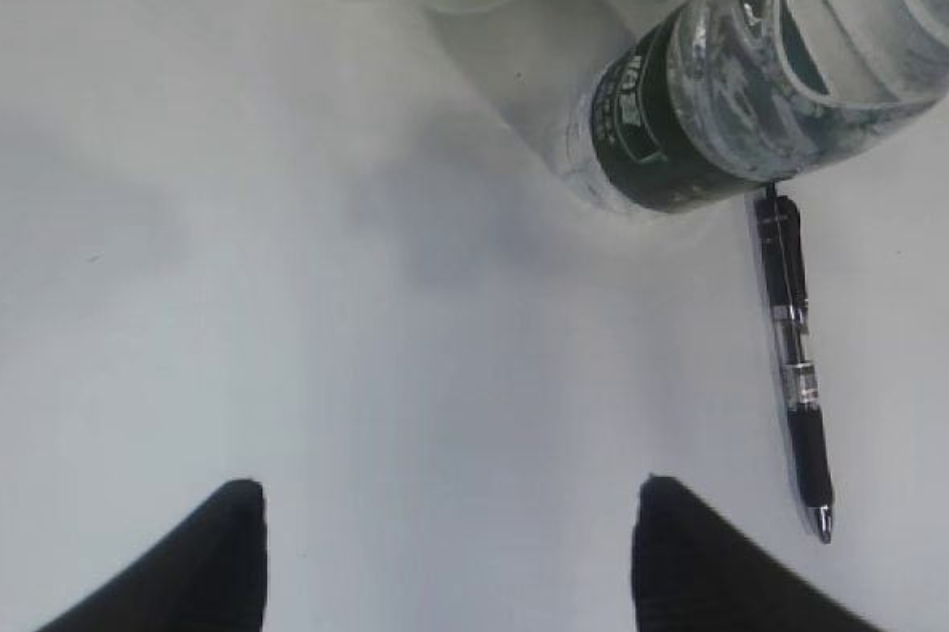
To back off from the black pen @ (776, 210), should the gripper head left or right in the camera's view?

left

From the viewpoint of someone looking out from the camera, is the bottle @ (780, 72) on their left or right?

right

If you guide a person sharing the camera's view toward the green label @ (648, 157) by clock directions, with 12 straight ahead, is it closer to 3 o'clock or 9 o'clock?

3 o'clock

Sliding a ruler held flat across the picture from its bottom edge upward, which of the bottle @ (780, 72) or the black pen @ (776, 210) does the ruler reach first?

the black pen

